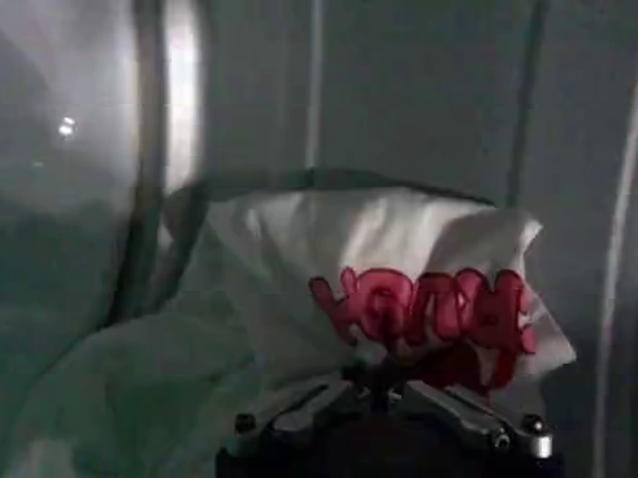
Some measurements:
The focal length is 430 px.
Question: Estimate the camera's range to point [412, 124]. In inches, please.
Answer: The estimated depth of point [412, 124] from the camera is 7.2 inches.

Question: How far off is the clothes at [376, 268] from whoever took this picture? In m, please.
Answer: The distance from the camera to the clothes at [376, 268] is 0.167 metres.

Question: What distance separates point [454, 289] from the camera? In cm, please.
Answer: The camera sees point [454, 289] at a depth of 16.7 centimetres.

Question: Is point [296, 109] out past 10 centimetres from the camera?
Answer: Yes

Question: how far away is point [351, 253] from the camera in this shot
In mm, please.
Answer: From the lens, point [351, 253] is about 166 millimetres away.

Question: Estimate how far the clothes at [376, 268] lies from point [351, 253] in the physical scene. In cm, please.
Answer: The segment joining point [351, 253] and the clothes at [376, 268] has a length of 1.1 centimetres.

